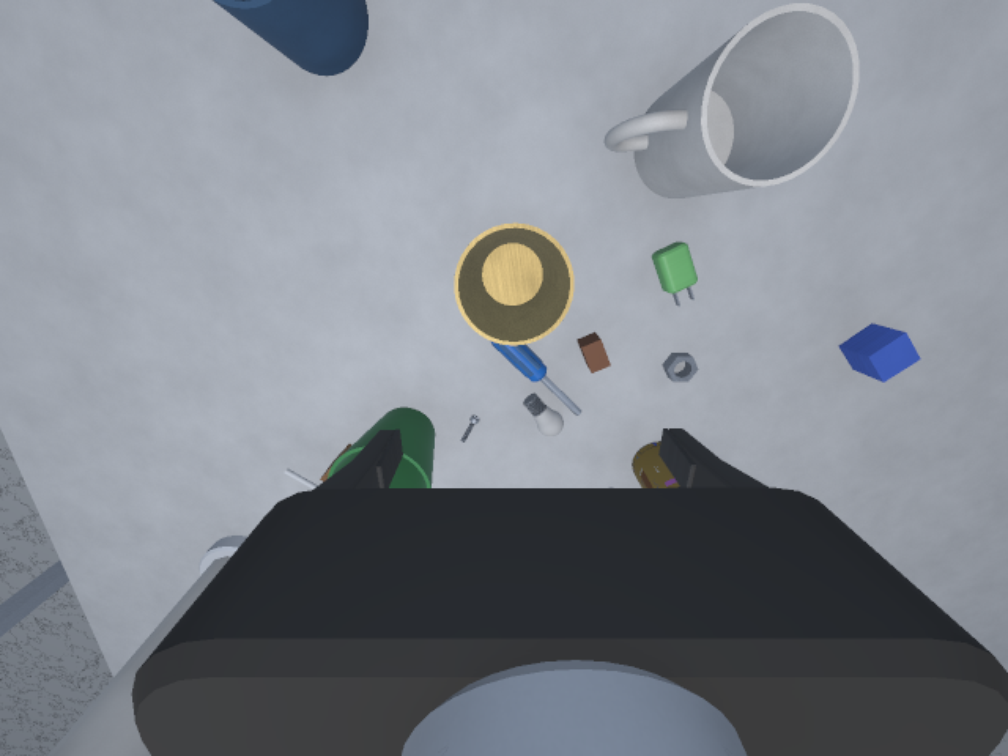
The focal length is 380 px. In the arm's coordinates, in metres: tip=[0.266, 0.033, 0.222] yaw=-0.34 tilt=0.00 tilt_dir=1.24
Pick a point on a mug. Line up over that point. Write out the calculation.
Mug: at (750, 107)
Going straight down, the gripper lands at: (519, 344)
Error right in the image ≈ 0.165 m
Error up in the image ≈ 0.159 m
Image right, in the arm's axes = (cos(yaw), sin(yaw)) = (cos(-0.34), sin(-0.34)) = (0.943, -0.333)
Image up, in the arm's axes = (-sin(yaw), cos(yaw)) = (0.333, 0.943)
Move = error right · image right + error up · image up = 0.165 · (0.943, -0.333) + 0.159 · (0.333, 0.943) = (0.209, 0.095) m
Goal = tip + move = (0.266, 0.033) + (0.209, 0.095) = (0.475, 0.128) m
Length of the move = √(0.209² + 0.095²) = 0.230 m
Lined up before moving (within 0.02 m)? 0.230 ≥ 0.02, so no
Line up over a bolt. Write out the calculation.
Bolt: at (470, 427)
Going straight down, the gripper lands at: (519, 344)
Error right in the image ≈ -0.049 m
Error up in the image ≈ -0.112 m
Image right, in the arm's axes = (cos(yaw), sin(yaw)) = (cos(-0.34), sin(-0.34)) = (0.943, -0.333)
Image up, in the arm's axes = (-sin(yaw), cos(yaw)) = (0.333, 0.943)
Move = error right · image right + error up · image up = -0.049 · (0.943, -0.333) + (-0.112) · (0.333, 0.943) = (-0.084, -0.089) m
Goal = tip + move = (0.266, 0.033) + (-0.084, -0.089) = (0.182, -0.056) m
Length of the move = √((-0.084)² + (-0.089)²) = 0.122 m
Lined up before moving (within 0.02 m)? 0.122 ≥ 0.02, so no
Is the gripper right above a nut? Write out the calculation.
Nut: at (682, 374)
Going straight down, the gripper lands at: (519, 344)
Error right in the image ≈ 0.162 m
Error up in the image ≈ -0.053 m
Image right, in the arm's axes = (cos(yaw), sin(yaw)) = (cos(-0.34), sin(-0.34)) = (0.943, -0.333)
Image up, in the arm's axes = (-sin(yaw), cos(yaw)) = (0.333, 0.943)
Move = error right · image right + error up · image up = 0.162 · (0.943, -0.333) + (-0.053) · (0.333, 0.943) = (0.135, -0.104) m
Goal = tip + move = (0.266, 0.033) + (0.135, -0.104) = (0.401, -0.071) m
Length of the move = √(0.135² + (-0.104)²) = 0.170 m
Lined up (within 0.02 m)? 0.170 ≥ 0.02, so no
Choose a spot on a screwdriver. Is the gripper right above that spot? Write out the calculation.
Screwdriver: at (533, 369)
Going straight down, the gripper lands at: (519, 344)
Error right in the image ≈ 0.015 m
Error up in the image ≈ -0.042 m
Image right, in the arm's axes = (cos(yaw), sin(yaw)) = (cos(-0.34), sin(-0.34)) = (0.943, -0.333)
Image up, in the arm's axes = (-sin(yaw), cos(yaw)) = (0.333, 0.943)
Move = error right · image right + error up · image up = 0.015 · (0.943, -0.333) + (-0.042) · (0.333, 0.943) = (0.000, -0.045) m
Goal = tip + move = (0.266, 0.033) + (0.000, -0.045) = (0.266, -0.012) m
Length of the move = √(0.000² + (-0.045)²) = 0.045 m
Lined up (within 0.02 m)? 0.045 ≥ 0.02, so no
